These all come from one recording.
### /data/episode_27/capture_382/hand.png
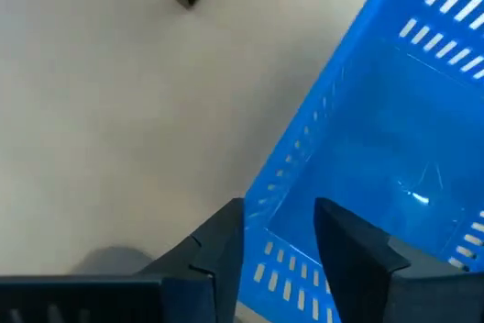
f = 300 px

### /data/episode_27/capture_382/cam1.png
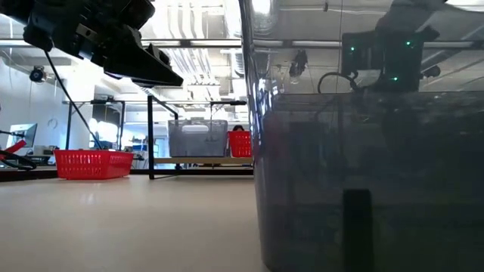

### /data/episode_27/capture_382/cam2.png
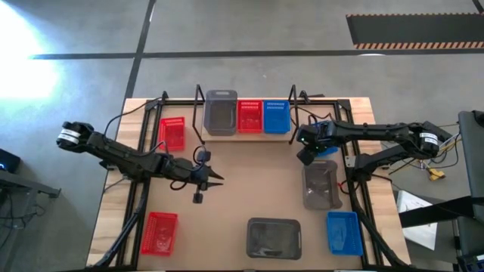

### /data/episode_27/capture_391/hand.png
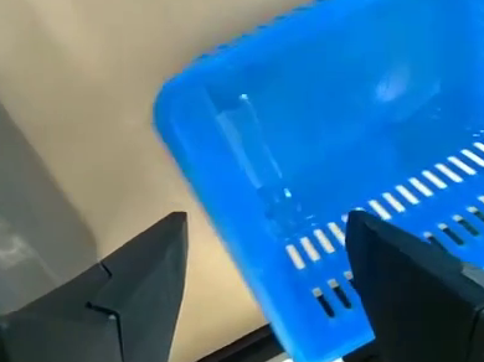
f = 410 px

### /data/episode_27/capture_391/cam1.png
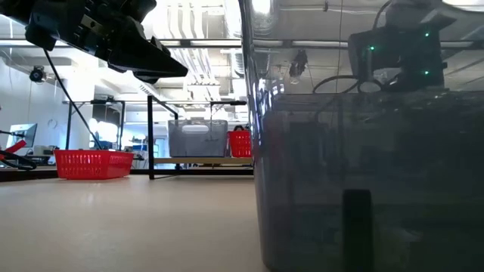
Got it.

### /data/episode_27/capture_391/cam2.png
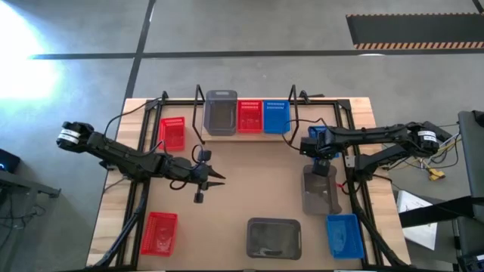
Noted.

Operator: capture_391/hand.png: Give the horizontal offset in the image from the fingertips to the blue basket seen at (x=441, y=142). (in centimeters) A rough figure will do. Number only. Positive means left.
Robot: -8
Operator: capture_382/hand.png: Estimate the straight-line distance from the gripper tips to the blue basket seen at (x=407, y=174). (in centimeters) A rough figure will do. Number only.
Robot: 9
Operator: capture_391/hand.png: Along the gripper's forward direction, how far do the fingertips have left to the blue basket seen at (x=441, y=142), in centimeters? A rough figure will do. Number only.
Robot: 9
